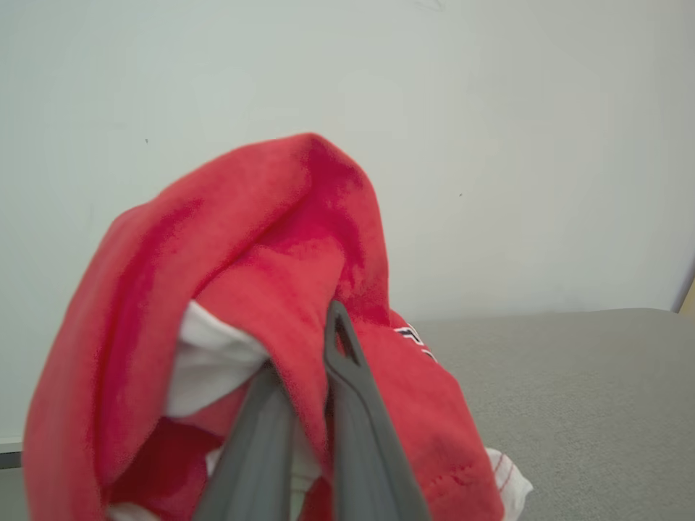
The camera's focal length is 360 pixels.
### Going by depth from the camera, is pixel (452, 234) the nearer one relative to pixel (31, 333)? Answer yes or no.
no

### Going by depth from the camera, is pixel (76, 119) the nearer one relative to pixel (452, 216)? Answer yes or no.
yes

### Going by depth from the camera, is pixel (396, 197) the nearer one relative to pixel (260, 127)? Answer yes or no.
no

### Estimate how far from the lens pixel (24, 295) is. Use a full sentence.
From the viewpoint of this photo, pixel (24, 295) is 50.3 cm away.

